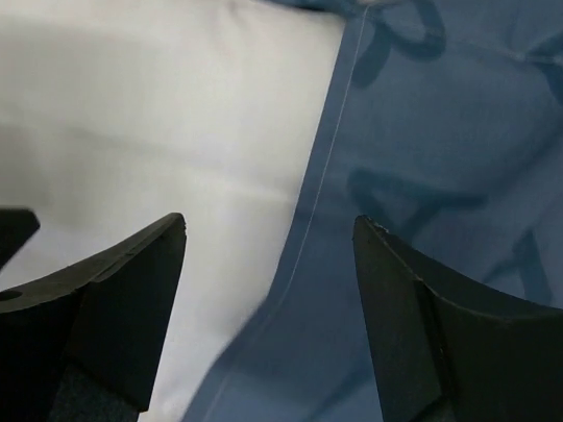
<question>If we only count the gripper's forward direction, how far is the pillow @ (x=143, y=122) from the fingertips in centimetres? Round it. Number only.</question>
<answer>8</answer>
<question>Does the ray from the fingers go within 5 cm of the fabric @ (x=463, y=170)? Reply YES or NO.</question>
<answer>NO</answer>
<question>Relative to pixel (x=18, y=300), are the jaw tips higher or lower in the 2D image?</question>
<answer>higher</answer>
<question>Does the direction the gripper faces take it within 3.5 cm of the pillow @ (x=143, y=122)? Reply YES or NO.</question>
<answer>NO</answer>
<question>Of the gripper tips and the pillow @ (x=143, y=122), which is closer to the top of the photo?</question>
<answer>the pillow @ (x=143, y=122)</answer>
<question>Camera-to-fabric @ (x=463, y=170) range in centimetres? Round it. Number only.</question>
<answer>21</answer>
